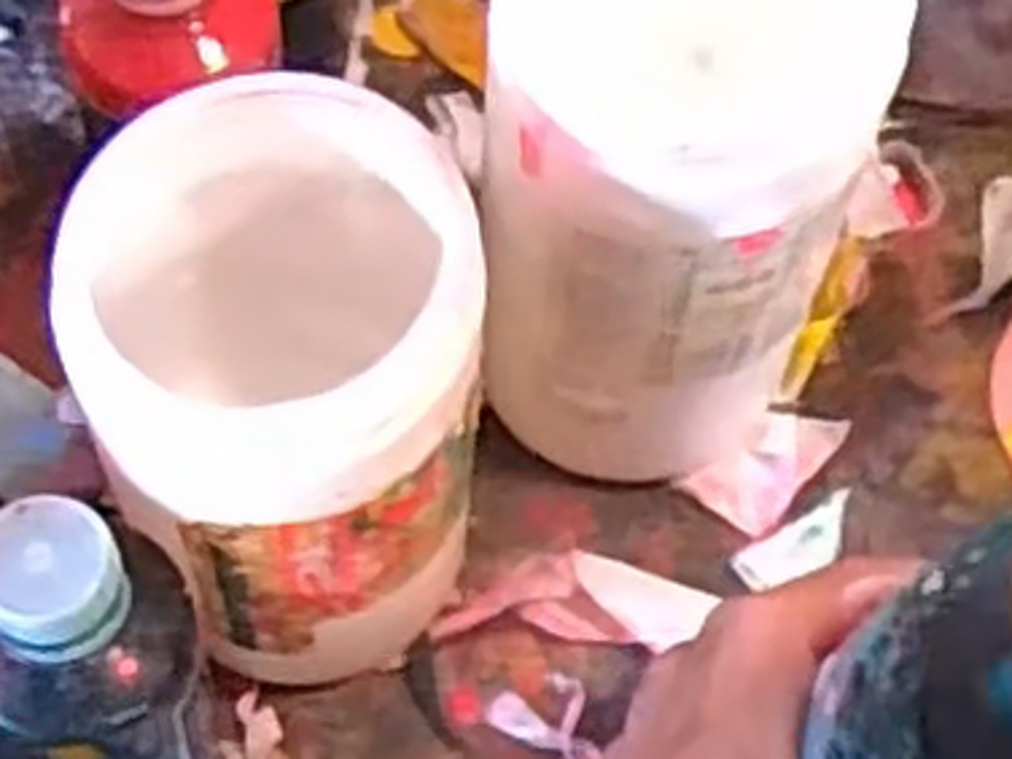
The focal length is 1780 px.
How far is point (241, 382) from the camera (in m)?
0.41
